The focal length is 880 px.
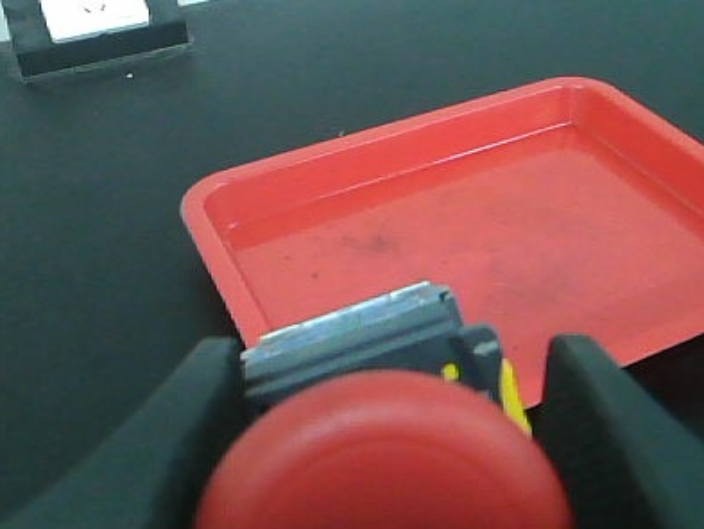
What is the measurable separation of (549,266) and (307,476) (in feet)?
1.546

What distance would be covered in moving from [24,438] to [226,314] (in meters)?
0.124

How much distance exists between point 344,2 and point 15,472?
576 millimetres

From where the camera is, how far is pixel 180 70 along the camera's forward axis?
0.781 metres

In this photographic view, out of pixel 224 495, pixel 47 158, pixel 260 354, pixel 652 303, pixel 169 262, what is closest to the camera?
pixel 224 495

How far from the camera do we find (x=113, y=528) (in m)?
0.078

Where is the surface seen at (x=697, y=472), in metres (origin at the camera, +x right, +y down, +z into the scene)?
(0.033, 0.019, 0.084)

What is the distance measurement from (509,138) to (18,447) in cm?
38.5

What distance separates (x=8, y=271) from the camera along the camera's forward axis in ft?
1.901

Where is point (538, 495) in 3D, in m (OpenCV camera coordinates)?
(0.018, 0.022, 0.086)

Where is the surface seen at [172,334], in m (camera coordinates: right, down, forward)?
(-0.102, 0.039, 0.523)

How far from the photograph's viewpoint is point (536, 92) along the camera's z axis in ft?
2.134

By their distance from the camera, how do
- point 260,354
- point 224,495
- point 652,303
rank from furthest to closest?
point 652,303, point 260,354, point 224,495

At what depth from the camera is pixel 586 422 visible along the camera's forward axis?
0.099m

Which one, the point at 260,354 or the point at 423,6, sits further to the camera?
the point at 423,6

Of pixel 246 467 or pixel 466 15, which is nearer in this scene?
pixel 246 467

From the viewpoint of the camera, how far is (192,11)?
0.879 m

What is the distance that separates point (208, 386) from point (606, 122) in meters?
0.583

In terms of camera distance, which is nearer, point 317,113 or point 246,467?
point 246,467

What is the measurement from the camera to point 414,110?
2.305 feet

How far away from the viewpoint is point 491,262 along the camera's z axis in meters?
0.547

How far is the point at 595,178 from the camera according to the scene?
611 mm

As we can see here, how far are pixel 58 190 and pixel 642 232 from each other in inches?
16.01
